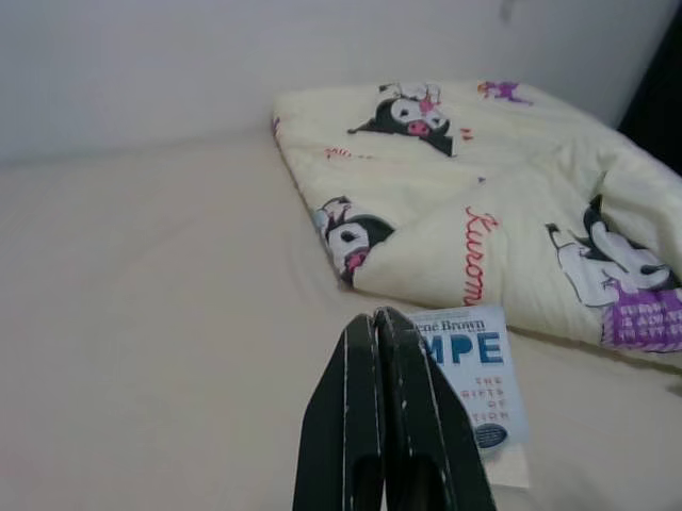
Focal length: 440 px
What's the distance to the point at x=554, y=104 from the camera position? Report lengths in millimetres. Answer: 923 mm.
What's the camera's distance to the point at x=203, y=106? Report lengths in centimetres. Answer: 89.1 cm from the camera.
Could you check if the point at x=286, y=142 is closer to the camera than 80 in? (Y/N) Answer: Y
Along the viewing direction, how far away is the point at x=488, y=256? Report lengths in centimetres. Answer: It's 55.7 cm away.
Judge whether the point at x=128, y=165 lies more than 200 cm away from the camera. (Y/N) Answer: N
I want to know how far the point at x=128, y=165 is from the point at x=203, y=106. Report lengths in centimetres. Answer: 19.0 cm or so.
